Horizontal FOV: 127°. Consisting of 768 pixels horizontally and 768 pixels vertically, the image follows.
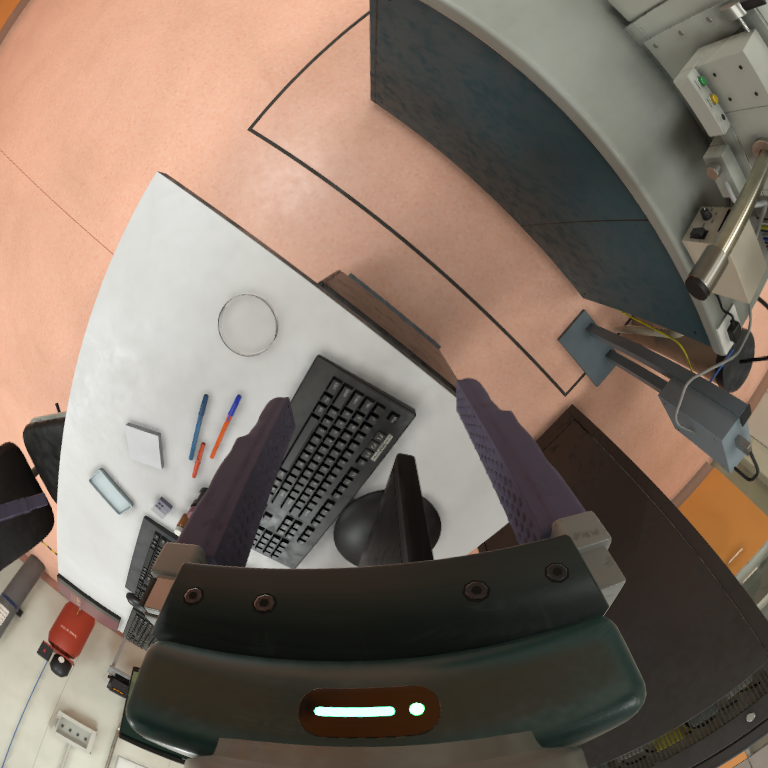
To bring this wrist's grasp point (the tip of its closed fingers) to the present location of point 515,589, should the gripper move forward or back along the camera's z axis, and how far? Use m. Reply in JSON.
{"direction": "back", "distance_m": 0.119}

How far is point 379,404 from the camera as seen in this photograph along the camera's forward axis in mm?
483

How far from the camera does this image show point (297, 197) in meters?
1.027

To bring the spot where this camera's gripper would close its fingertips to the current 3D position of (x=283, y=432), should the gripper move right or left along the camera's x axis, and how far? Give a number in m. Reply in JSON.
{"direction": "left", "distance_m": 0.039}

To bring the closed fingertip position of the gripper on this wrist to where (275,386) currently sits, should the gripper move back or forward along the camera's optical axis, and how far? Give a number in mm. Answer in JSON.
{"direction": "forward", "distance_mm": 323}

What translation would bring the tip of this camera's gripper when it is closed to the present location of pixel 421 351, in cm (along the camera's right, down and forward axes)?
(9.9, -9.1, 69.4)

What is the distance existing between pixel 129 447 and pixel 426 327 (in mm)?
993

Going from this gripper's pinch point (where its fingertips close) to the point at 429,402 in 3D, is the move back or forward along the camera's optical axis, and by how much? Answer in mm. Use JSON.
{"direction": "forward", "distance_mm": 341}

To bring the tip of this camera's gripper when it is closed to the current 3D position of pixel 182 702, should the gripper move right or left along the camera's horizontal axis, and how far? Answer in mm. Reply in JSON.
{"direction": "left", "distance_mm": 25}

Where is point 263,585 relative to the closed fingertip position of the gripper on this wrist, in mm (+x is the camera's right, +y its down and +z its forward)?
(-17, 28, -114)

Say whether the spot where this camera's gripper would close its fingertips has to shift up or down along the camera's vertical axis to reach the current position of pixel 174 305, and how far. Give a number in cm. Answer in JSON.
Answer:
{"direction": "up", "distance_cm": 12.5}

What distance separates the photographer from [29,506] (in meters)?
0.265

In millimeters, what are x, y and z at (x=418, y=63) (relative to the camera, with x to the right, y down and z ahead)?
(75, -693, 518)

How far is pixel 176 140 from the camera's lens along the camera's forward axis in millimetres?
898

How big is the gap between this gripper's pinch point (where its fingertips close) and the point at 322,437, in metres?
0.357

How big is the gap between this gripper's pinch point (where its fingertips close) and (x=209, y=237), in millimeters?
394

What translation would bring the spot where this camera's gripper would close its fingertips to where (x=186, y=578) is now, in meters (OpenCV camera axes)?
(-0.035, 0.030, -0.114)

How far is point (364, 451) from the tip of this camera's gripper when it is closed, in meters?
0.349

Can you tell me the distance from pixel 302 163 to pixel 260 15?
2.410 feet

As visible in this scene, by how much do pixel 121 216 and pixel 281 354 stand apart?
1.213 metres
